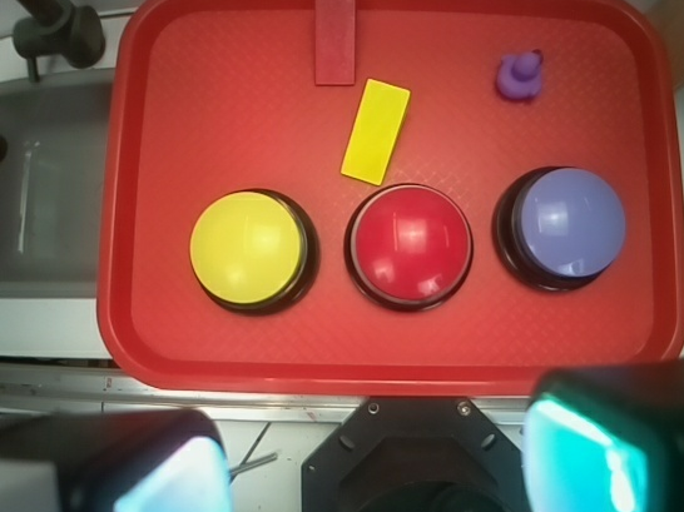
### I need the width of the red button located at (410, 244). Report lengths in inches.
approximately 3.2 inches

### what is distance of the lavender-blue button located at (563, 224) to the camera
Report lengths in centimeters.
approximately 26.3 centimeters

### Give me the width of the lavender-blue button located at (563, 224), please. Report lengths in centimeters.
approximately 7.5 centimeters

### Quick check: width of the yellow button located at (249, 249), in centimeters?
approximately 7.3 centimeters

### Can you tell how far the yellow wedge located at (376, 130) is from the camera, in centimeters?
approximately 28.4 centimeters

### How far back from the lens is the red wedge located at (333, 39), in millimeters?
approximately 295 millimeters

